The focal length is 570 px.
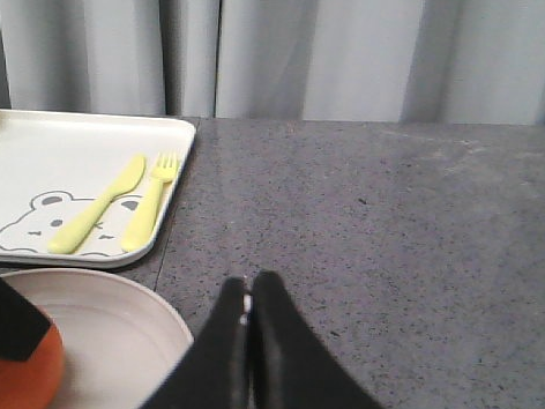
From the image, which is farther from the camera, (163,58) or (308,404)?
(163,58)

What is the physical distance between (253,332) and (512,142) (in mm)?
629

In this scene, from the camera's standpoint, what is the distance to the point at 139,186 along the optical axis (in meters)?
0.520

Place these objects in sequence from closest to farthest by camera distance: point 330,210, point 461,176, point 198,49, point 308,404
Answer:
point 308,404
point 330,210
point 461,176
point 198,49

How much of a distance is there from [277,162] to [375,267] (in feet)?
0.603

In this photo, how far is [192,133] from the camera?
607 mm

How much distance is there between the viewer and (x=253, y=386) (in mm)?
99

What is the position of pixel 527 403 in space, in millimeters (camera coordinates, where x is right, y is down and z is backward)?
(144, 112, -341)

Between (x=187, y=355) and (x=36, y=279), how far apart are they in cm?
32.4

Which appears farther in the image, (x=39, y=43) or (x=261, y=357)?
(x=39, y=43)

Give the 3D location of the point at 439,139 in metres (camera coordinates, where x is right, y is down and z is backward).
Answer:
(0.189, -0.075, -0.654)

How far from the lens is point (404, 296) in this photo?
0.415 meters

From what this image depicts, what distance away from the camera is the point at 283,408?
0.072 metres

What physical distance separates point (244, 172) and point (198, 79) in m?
0.168

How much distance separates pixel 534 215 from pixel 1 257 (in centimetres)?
44.3

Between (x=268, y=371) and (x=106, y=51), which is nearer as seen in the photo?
(x=268, y=371)

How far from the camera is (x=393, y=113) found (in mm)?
696

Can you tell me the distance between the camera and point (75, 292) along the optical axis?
1.233ft

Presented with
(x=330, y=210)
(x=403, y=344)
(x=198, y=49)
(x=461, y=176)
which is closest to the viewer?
(x=403, y=344)

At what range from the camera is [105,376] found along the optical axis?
0.336 metres

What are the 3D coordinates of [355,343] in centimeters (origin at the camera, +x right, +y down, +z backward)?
(5.2, 8.8, -37.4)

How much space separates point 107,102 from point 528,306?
1.669ft

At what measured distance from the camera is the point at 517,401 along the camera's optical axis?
0.342m
